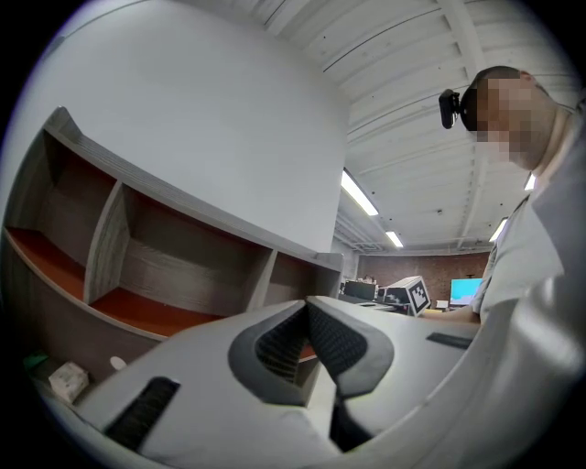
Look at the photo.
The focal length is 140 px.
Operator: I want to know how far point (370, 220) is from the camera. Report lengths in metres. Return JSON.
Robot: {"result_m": 3.08}
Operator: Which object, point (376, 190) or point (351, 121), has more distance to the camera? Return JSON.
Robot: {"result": "point (376, 190)"}
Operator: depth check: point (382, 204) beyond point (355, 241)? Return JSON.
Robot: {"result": false}
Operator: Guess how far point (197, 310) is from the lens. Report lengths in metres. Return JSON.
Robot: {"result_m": 0.26}
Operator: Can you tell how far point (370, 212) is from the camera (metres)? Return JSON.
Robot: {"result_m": 2.06}
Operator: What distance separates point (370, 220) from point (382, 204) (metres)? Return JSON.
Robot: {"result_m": 0.66}
